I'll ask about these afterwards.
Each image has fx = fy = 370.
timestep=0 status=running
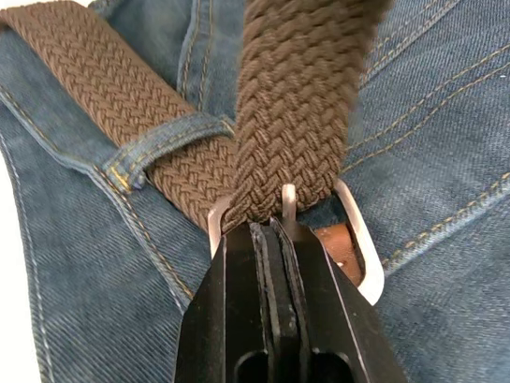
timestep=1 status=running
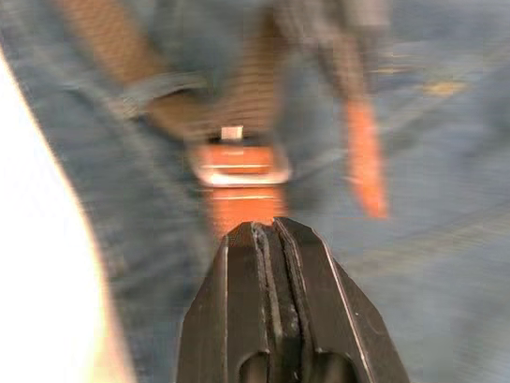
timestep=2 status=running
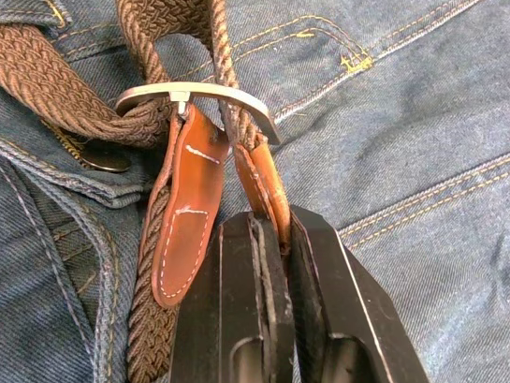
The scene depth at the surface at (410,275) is 158 millimetres.
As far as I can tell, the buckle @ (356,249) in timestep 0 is 95 millimetres from the camera.
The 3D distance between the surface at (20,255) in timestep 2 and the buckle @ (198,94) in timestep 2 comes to 78 millimetres.
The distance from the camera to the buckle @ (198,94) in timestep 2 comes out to 90 millimetres.
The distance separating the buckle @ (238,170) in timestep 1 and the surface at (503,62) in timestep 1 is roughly 137 millimetres.
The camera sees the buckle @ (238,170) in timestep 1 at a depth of 118 millimetres.
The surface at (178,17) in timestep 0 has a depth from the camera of 186 millimetres.
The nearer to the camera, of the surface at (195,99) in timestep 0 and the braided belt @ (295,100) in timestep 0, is the braided belt @ (295,100) in timestep 0.
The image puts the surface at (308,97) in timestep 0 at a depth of 86 millimetres.
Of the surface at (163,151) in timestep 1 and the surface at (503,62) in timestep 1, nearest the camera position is the surface at (163,151) in timestep 1.
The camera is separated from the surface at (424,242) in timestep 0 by 103 millimetres.
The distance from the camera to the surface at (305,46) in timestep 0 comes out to 81 millimetres.
